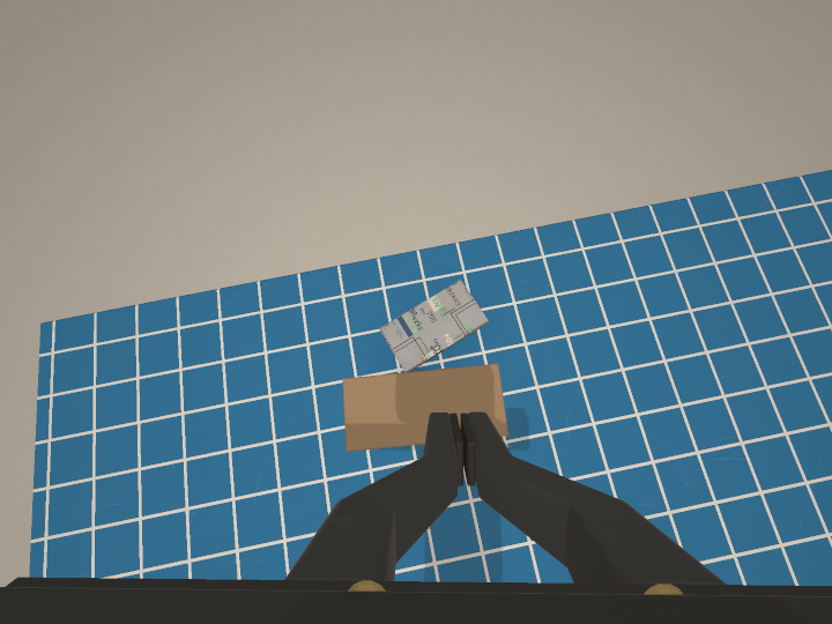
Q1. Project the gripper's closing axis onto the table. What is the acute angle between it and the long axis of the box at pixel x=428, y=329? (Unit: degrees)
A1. 31

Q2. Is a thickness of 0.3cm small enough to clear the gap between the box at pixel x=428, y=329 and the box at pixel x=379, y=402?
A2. Yep.

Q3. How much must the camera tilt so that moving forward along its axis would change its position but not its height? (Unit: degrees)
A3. 78

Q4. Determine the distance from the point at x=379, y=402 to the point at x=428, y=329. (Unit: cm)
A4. 17.7

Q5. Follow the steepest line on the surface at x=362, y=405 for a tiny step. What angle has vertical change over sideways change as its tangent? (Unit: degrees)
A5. 0

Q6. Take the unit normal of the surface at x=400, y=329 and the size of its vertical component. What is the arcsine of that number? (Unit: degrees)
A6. 90

